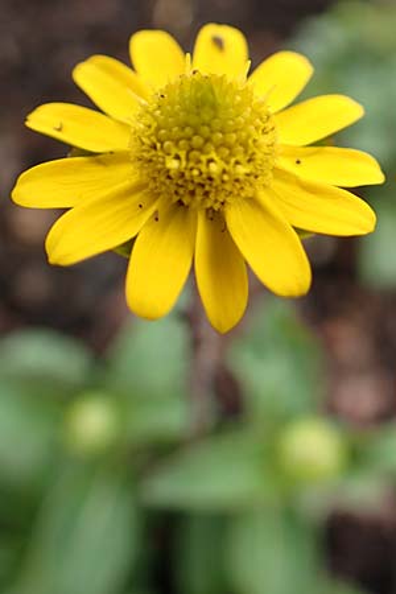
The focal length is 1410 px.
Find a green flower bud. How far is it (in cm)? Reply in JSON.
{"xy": [312, 450], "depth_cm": 10.7}
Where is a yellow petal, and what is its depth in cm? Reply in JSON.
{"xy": [219, 273], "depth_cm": 7.8}
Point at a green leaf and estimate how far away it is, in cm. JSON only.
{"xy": [211, 475], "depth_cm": 10.6}
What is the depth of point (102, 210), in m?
0.08
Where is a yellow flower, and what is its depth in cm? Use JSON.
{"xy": [198, 172], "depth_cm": 7.8}
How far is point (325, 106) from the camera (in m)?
0.08
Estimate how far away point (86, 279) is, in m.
0.14
